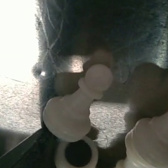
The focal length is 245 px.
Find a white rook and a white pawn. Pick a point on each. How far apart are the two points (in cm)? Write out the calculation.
White rook: pixel (164, 136), depth: about 7.8 cm
White pawn: pixel (74, 107), depth: about 7.9 cm
Offset in the image plane: about 3.0 cm
Depth offset = 7.9 - 7.8 = 0.1 cm
Total distance = sqrt(offset in the image plane^2 + depth offset^2) = sqrt(3.0^2 + 0.1^2) = 3.0 cm
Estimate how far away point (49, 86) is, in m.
0.082
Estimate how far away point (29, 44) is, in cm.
7.2
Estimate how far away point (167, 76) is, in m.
0.077
